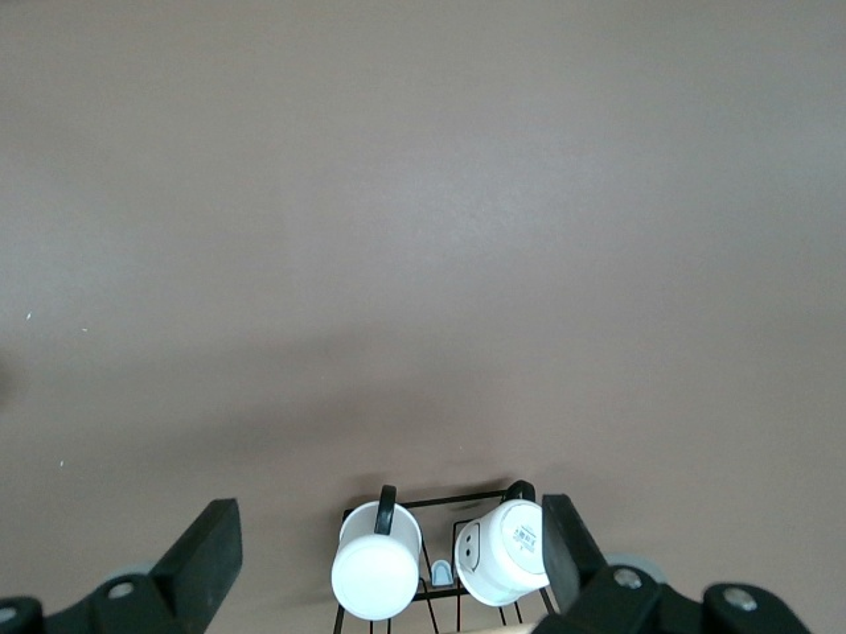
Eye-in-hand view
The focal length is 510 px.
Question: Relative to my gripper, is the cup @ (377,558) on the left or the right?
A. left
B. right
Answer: A. left

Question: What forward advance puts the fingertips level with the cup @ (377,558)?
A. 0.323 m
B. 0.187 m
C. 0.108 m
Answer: A. 0.323 m

